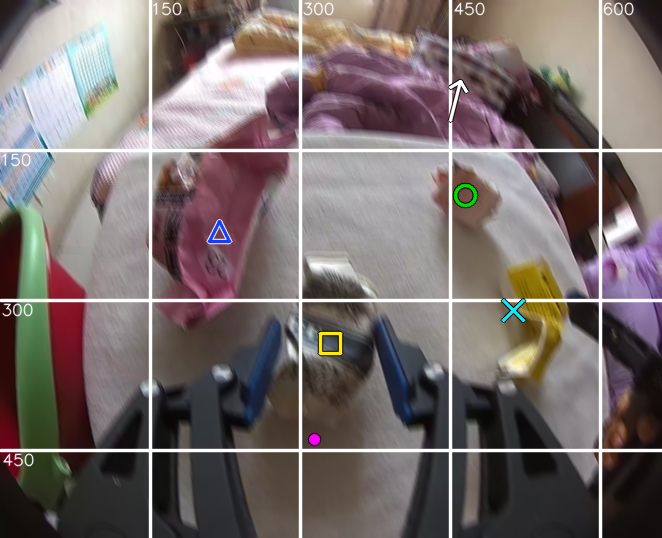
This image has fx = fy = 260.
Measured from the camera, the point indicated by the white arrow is 106.7 cm away.
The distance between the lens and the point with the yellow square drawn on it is 10.3 cm.
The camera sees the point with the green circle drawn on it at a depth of 20.0 cm.
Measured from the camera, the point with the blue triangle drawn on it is 12.1 cm away.
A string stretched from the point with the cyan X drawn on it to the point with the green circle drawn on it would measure 11.1 cm.
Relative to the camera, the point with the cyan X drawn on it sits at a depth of 17.8 cm.
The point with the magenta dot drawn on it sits 11.4 cm from the camera.
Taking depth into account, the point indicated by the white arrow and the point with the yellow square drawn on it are 163.3 cm apart.
